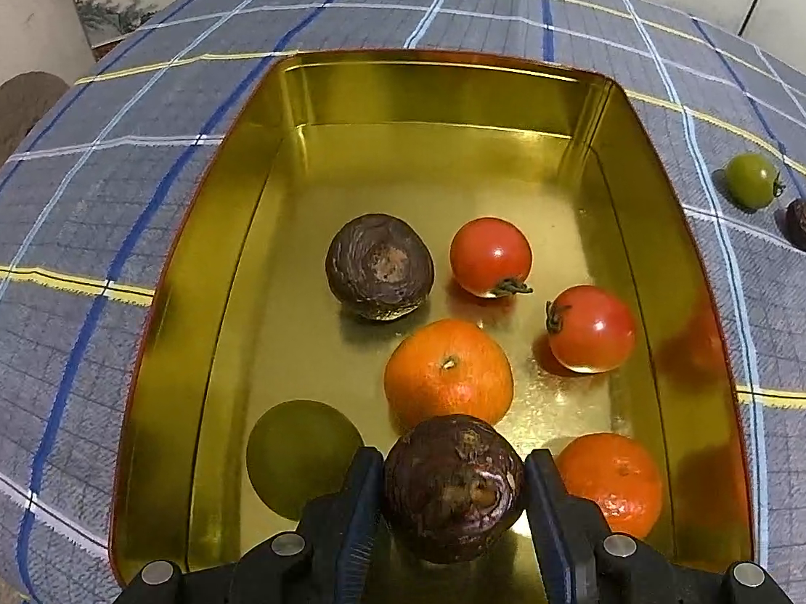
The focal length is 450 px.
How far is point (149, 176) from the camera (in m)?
0.202
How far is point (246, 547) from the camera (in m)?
0.128
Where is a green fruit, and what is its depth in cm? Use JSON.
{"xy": [302, 446], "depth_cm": 11.6}
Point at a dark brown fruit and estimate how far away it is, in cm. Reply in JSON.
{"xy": [455, 492], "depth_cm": 9.7}
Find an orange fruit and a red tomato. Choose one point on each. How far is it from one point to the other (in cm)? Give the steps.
Orange fruit: pixel (447, 367), depth ~ 13.0 cm
Red tomato: pixel (588, 321), depth ~ 14.6 cm
Offset across the image ~ 5.0 cm
Depth offset = 14.6 - 13.0 = 1.6 cm
Total distance = sqrt(offset across the image**2 + depth offset**2) = sqrt(5.0**2 + 1.6**2) = 5.2 cm
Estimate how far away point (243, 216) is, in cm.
17.5
